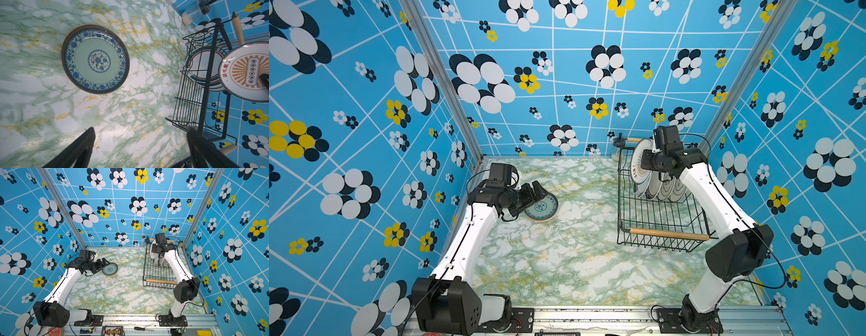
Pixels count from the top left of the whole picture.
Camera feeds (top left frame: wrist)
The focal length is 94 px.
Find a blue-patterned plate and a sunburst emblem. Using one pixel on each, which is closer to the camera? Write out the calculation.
Blue-patterned plate: at (95, 59), depth ≈ 22.9 cm
Sunburst emblem: at (244, 72), depth ≈ 34.7 cm
Comparison: 22.9 < 34.7
Answer: blue-patterned plate
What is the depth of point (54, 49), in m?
0.207
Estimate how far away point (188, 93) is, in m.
0.548
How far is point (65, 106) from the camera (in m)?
0.221
